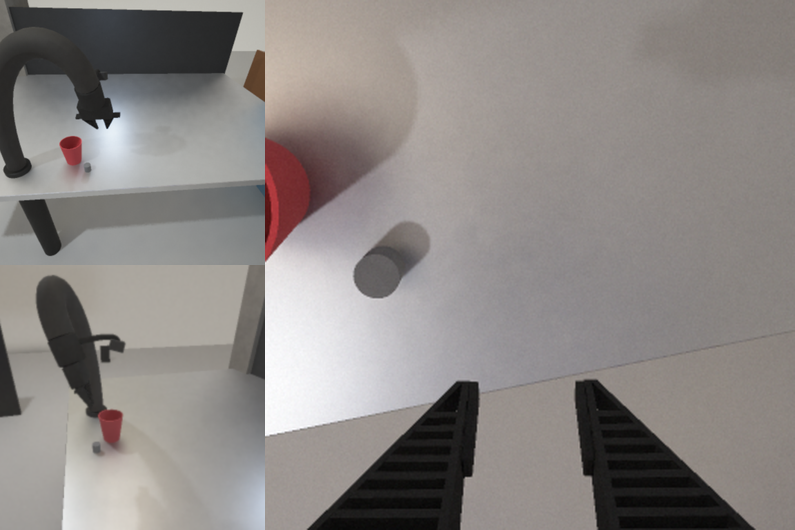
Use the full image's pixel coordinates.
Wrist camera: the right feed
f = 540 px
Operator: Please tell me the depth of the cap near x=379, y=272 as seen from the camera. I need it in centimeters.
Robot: Approximately 29.5 centimeters.
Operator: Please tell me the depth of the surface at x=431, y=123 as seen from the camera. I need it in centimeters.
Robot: Approximately 30.9 centimeters.
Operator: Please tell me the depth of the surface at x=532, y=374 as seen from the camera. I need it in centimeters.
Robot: Approximately 34.7 centimeters.
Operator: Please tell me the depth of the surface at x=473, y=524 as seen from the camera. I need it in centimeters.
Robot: Approximately 105.7 centimeters.
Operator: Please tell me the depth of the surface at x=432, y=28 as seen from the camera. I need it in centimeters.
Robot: Approximately 29.9 centimeters.
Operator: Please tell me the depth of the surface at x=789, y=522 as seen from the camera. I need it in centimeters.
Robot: Approximately 114.2 centimeters.
